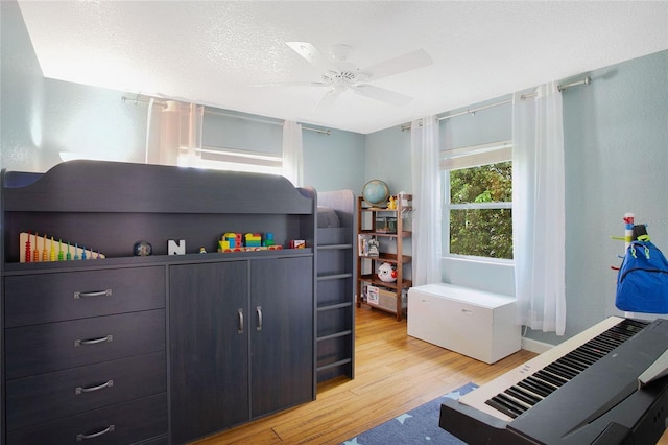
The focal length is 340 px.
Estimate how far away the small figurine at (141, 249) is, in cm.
184.1
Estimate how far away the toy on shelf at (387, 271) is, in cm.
427.3
